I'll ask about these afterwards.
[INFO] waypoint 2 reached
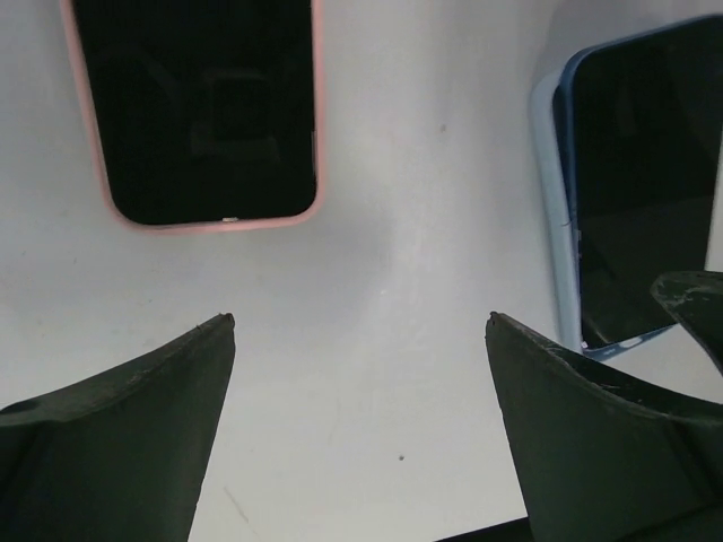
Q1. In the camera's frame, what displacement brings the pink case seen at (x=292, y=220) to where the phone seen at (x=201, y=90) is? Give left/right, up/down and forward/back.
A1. Left: 2.6cm, up: 3.9cm and back: 2.1cm.

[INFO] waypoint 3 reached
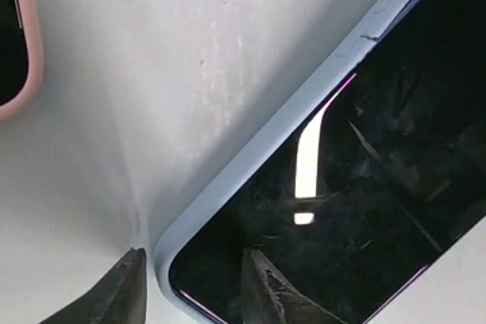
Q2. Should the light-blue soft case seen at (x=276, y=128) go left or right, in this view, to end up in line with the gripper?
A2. Left.

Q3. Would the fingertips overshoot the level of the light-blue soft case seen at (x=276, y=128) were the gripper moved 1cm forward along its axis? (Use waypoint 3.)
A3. No.

